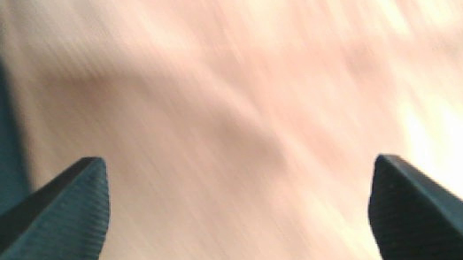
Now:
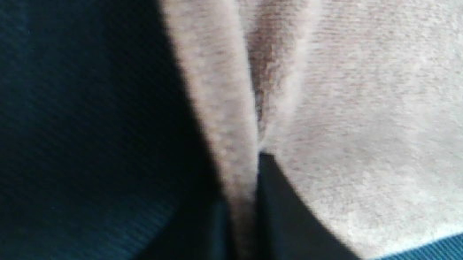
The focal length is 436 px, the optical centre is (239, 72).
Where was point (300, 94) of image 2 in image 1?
out of view
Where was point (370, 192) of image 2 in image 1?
out of view
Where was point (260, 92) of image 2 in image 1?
out of view
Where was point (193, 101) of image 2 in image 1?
out of view
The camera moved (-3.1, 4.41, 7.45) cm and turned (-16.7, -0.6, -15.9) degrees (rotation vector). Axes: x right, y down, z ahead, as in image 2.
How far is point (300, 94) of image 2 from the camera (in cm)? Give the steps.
Same point in image 1: out of view, so can't triangulate
Depth ≈ 12.1 cm
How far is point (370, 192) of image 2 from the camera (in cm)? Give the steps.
Same point in image 1: out of view, so can't triangulate
Depth ≈ 13.3 cm
